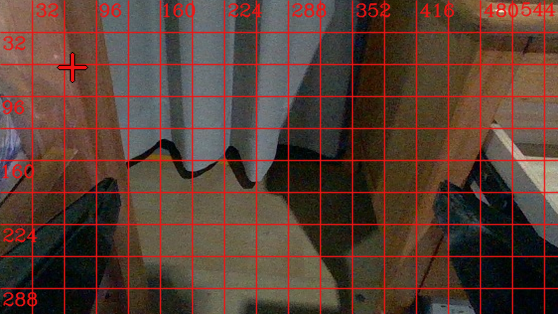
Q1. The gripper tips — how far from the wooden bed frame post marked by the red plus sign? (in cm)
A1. 24.1 centimetres

